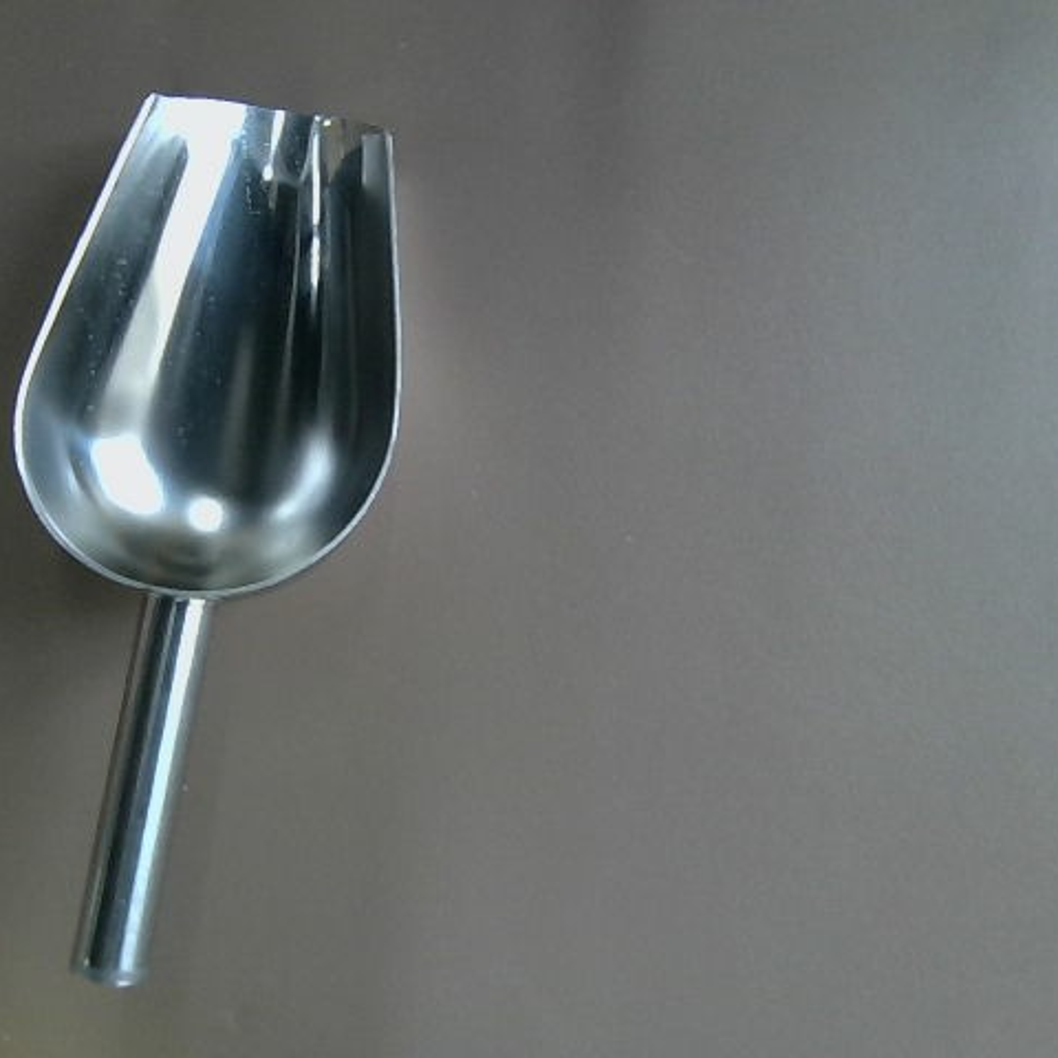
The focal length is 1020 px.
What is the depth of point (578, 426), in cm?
29.0
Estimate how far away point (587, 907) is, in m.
0.29
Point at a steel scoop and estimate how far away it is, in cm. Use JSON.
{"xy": [210, 391], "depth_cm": 27.3}
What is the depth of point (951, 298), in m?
0.29
